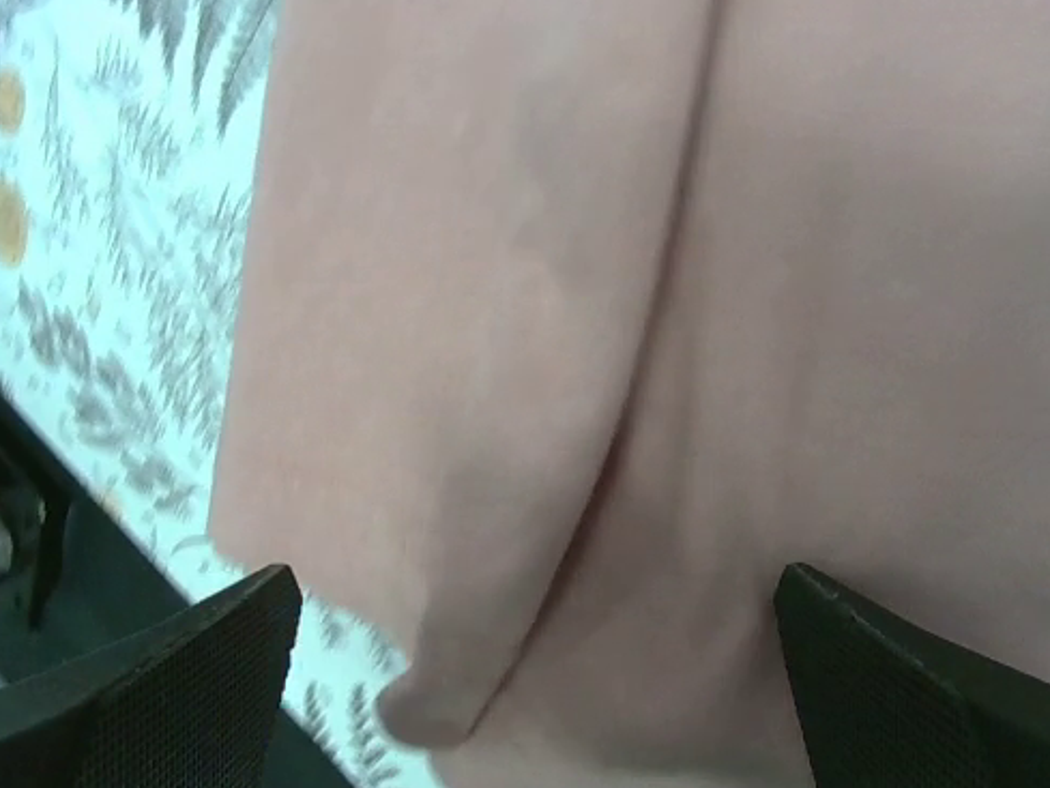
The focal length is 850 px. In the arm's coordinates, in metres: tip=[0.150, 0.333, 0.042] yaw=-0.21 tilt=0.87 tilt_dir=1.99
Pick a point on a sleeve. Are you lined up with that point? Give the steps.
Sleeve: at (479, 119)
Going straight down, the gripper lands at: (602, 555)
Gap right in the image: about -0.027 m
Gap up in the image: about 0.083 m
Image right, in the arm's axes = (cos(yaw), sin(yaw)) = (cos(-0.21), sin(-0.21)) = (0.978, -0.208)
Image up, in the arm's axes = (-sin(yaw), cos(yaw)) = (0.208, 0.978)
Move = gap right * image right + gap up * image up = -0.027 * (0.978, -0.208) + 0.083 * (0.208, 0.978) = (-0.009, 0.087) m
Goal = tip + move = (0.150, 0.333) + (-0.009, 0.087) = (0.141, 0.420) m
Length of the move = sqrt((-0.009)^2 + 0.087^2) = 0.087 m
Lined up (within 0.02 m)? 0.087 >= 0.02, so no
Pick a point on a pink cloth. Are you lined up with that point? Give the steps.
Pink cloth: at (675, 275)
Going straight down, the gripper lands at: (602, 555)
Gap right in the image: about 0.012 m
Gap up in the image: about 0.054 m
Image right, in the arm's axes = (cos(yaw), sin(yaw)) = (cos(-0.21), sin(-0.21)) = (0.978, -0.208)
Image up, in the arm's axes = (-sin(yaw), cos(yaw)) = (0.208, 0.978)
Move = gap right * image right + gap up * image up = 0.012 * (0.978, -0.208) + 0.054 * (0.208, 0.978) = (0.023, 0.050) m
Goal = tip + move = (0.150, 0.333) + (0.023, 0.050) = (0.173, 0.383) m
Length of the move = sqrt(0.023^2 + 0.050^2) = 0.055 m
Lined up (within 0.02 m)? 0.055 >= 0.02, so no
